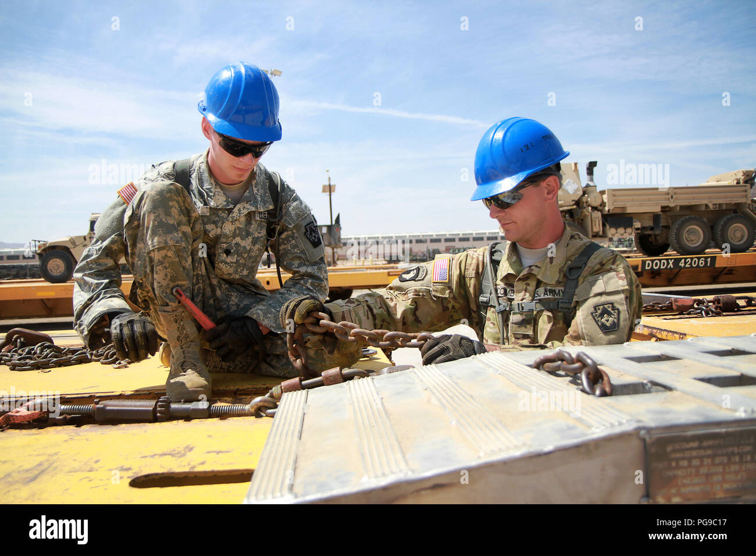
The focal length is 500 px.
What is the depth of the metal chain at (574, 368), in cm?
108.3
